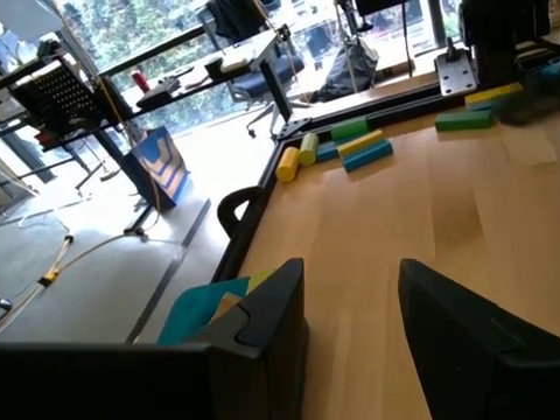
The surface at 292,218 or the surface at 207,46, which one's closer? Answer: the surface at 292,218
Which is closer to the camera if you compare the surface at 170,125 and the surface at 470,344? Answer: the surface at 470,344
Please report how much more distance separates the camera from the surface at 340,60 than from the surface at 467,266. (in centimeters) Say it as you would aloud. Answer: two hundred seventy-two centimetres
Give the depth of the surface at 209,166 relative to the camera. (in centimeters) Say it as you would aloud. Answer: three hundred twenty-eight centimetres
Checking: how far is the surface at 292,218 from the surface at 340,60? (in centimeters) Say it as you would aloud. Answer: two hundred eighty-six centimetres
